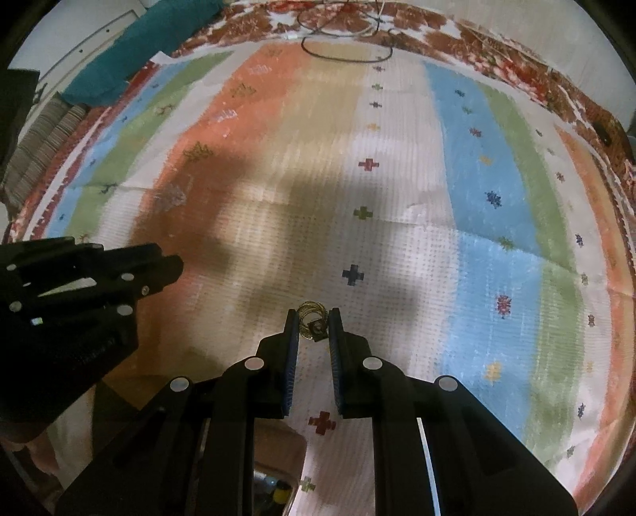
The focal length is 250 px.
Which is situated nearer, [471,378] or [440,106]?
[471,378]

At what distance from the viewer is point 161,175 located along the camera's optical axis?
228 millimetres

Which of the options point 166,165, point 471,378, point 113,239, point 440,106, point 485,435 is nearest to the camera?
point 485,435

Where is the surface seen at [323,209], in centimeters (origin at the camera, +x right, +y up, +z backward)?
(0.6, 4.3, -20.6)

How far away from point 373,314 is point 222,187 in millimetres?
179

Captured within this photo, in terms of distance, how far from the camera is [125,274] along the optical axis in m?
0.091

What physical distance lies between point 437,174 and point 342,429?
0.244 meters

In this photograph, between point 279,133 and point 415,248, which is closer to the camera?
point 415,248

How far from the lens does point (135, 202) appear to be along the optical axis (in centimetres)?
21.7

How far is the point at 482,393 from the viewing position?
0.143m

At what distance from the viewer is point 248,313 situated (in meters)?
0.178

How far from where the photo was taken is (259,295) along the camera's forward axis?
0.601ft

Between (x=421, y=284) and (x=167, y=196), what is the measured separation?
0.256m

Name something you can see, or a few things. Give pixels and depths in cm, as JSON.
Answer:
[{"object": "dark stone", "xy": [316, 325], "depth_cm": 12.0}, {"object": "cloth", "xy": [397, 198], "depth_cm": 20.6}]

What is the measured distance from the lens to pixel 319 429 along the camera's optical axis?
0.478 ft

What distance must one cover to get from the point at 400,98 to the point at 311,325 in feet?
1.034

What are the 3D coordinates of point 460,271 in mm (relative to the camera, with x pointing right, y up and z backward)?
(119, -9, -179)

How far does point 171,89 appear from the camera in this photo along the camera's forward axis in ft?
1.040
